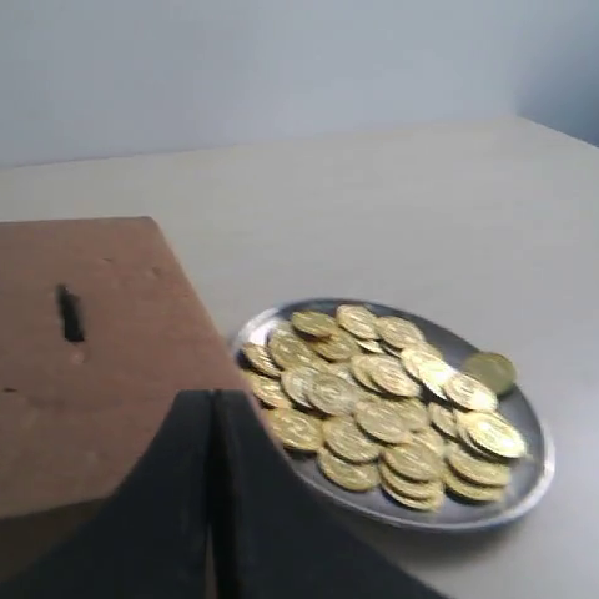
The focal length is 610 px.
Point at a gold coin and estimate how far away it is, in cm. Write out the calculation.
Position in the image: (353, 477)
Opposite edges: (318, 462), (378, 482)
Size in the image = sqrt((378 - 318)^2 + (482 - 462)^2) = 63 px
Physical size ≈ 3.5 cm
Distance from the camera = focal length * physical size / size in the image = 610 * 3.5 / 63 = 33.9 cm
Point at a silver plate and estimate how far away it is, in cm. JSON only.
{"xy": [533, 473], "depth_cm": 36.5}
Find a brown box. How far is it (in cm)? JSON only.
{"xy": [26, 423], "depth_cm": 22.4}
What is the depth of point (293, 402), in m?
0.398
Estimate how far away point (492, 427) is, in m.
0.396
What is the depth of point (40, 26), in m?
0.605
